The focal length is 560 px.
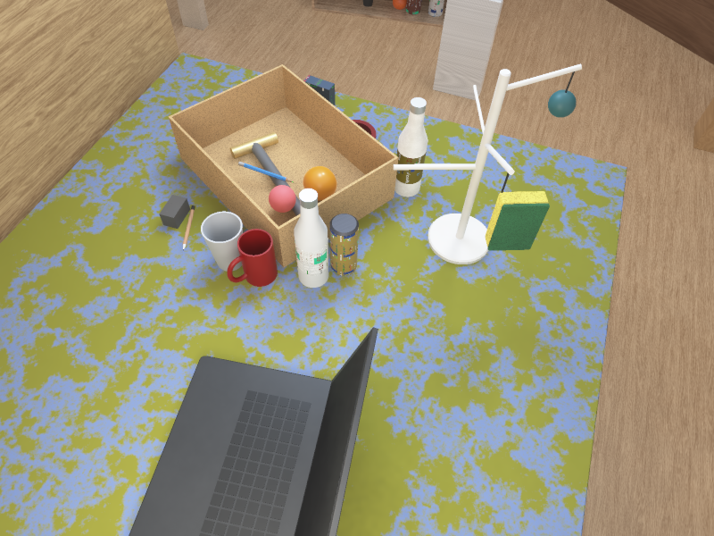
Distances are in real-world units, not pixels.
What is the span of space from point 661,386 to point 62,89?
1839mm

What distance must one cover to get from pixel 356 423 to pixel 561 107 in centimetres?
57.8

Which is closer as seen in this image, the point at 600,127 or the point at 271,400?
the point at 271,400

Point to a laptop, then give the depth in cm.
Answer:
(258,452), 89.0 cm

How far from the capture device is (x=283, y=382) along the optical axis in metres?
0.961

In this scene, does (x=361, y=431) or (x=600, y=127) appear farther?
(x=600, y=127)

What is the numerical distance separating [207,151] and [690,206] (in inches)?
74.17

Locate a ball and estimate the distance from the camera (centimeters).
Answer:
[561, 104], 87.4 centimeters

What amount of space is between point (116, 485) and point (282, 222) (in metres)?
0.576

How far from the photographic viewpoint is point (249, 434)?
90.6 centimetres

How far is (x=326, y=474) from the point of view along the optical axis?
2.467ft

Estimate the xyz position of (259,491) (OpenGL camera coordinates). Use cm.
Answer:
(-15.0, -34.3, -85.5)

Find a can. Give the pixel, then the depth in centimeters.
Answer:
(344, 244), 102.1 centimeters

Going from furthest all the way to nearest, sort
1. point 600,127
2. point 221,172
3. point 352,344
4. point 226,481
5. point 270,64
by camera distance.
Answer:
point 270,64 > point 600,127 > point 221,172 > point 352,344 > point 226,481

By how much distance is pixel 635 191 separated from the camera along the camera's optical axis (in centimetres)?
223.2

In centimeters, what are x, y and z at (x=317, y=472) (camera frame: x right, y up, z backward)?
(-5.8, -29.8, -81.5)

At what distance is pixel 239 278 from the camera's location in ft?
3.489

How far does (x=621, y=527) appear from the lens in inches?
59.20

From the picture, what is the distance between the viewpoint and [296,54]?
8.877 feet

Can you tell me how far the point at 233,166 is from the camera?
4.175 ft

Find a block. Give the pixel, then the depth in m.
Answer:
[174,212], 1.146 m
